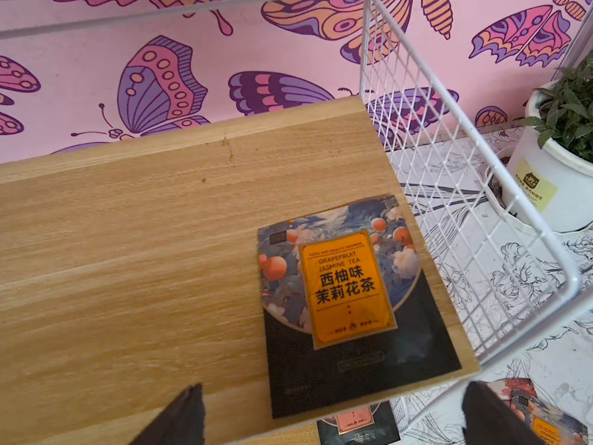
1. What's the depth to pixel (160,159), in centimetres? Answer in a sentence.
That's 22.7 centimeters.
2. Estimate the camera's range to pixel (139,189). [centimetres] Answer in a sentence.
I'd estimate 21.4 centimeters.
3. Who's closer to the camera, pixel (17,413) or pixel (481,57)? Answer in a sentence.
Pixel (17,413) is nearer.
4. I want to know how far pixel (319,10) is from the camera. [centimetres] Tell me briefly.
Somewhere near 40.5 centimeters.
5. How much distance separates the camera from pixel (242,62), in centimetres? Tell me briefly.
Somewhere near 44.0 centimeters.
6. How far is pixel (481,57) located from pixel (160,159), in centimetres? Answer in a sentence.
The distance is about 50.4 centimeters.
